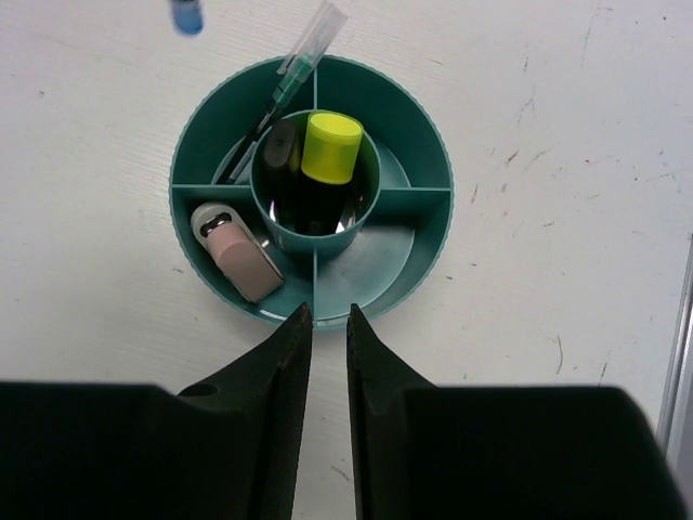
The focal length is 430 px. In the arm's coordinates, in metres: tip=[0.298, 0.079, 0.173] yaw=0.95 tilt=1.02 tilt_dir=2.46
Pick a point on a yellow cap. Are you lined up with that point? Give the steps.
Yellow cap: at (332, 134)
Going straight down, the gripper lands at: (317, 318)
Gap right in the picture: about 0.003 m
Gap up in the picture: about 0.081 m
Picture right, in the arm's axes = (cos(yaw), sin(yaw)) = (cos(0.95), sin(0.95)) = (0.582, 0.813)
Picture up, in the arm's axes = (-sin(yaw), cos(yaw)) = (-0.813, 0.582)
Move = gap right * picture right + gap up * picture up = 0.003 * (0.582, 0.813) + 0.081 * (-0.813, 0.582) = (-0.064, 0.050) m
New position = tip + move = (0.298, 0.079) + (-0.064, 0.050) = (0.234, 0.129) m
Distance to move = sqrt((-0.064)^2 + 0.050^2) = 0.081 m
Lined up (within 0.02 m)? 0.081 >= 0.02, so no
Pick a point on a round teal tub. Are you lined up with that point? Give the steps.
Round teal tub: at (395, 246)
Going straight down, the gripper lands at: (317, 318)
Gap right in the picture: about 0.052 m
Gap up in the picture: about 0.049 m
Picture right, in the arm's axes = (cos(yaw), sin(yaw)) = (cos(0.95), sin(0.95)) = (0.582, 0.813)
Picture up, in the arm's axes = (-sin(yaw), cos(yaw)) = (-0.813, 0.582)
Move = gap right * picture right + gap up * picture up = 0.052 * (0.582, 0.813) + 0.049 * (-0.813, 0.582) = (-0.010, 0.071) m
New position = tip + move = (0.298, 0.079) + (-0.010, 0.071) = (0.288, 0.150) m
Distance to move = sqrt((-0.010)^2 + 0.071^2) = 0.072 m
Lined up (within 0.02 m)? 0.072 >= 0.02, so no
